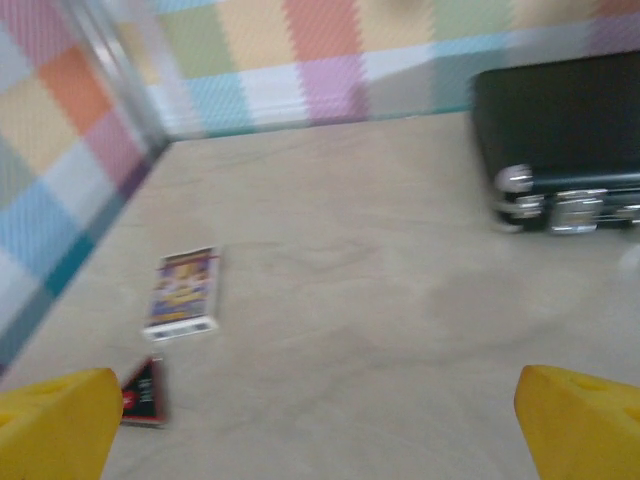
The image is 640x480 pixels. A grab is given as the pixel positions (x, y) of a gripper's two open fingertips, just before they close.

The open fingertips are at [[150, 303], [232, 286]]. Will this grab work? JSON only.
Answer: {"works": true}

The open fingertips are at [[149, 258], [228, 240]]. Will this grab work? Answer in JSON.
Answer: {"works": false, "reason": "misses"}

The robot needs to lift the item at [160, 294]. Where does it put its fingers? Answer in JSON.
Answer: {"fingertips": [[147, 299], [236, 272]]}

